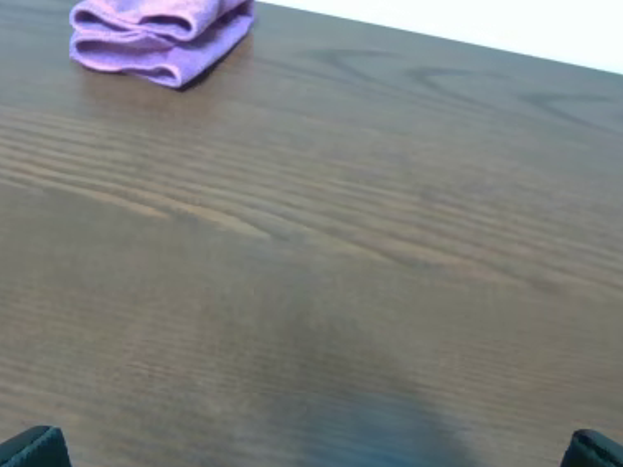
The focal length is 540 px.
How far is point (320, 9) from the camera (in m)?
0.573
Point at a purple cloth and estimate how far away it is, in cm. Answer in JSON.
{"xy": [159, 20], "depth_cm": 40.5}
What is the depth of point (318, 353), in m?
0.271
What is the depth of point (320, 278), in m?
0.306
